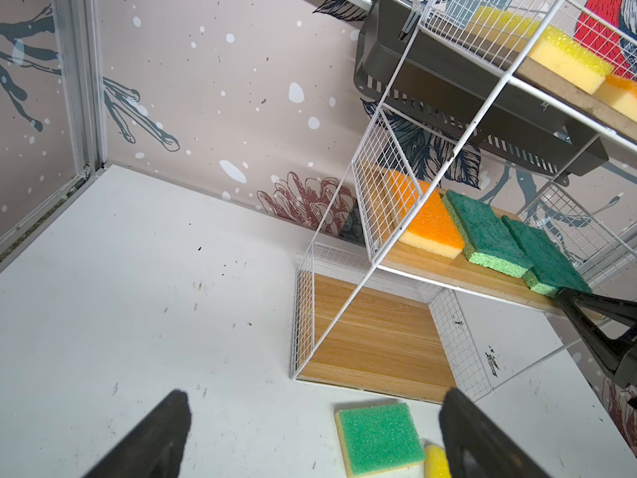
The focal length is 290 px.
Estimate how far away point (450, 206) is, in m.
0.378
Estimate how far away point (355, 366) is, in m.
0.461
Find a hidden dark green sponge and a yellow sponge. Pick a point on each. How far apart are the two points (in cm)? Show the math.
Hidden dark green sponge: at (553, 273), depth ≈ 33.8 cm
Yellow sponge: at (437, 471), depth ≈ 39.3 cm
Difference in the image plane ≈ 27.7 cm
Depth difference = 39.3 − 33.8 = 5.5 cm
Distance = √(difference in the image plane² + depth difference²) = √(27.7² + 5.5²) = 28.2 cm
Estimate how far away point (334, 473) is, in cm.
36.3
